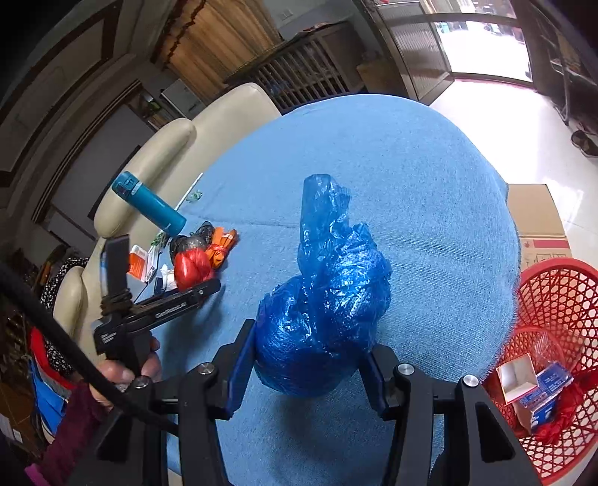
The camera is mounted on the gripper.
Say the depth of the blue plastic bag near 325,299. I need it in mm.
86
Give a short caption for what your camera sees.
Robot gripper working at a cloth-covered table
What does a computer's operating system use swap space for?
Extending RAM using disk storage
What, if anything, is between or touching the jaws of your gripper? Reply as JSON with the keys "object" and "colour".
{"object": "plastic bag", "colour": "blue"}
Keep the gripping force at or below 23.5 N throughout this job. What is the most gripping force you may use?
The most gripping force I may use is 23.5 N.
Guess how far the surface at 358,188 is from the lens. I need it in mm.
262
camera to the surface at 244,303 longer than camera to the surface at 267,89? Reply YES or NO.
NO
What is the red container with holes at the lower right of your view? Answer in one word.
Basket
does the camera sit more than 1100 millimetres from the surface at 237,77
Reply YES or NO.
YES
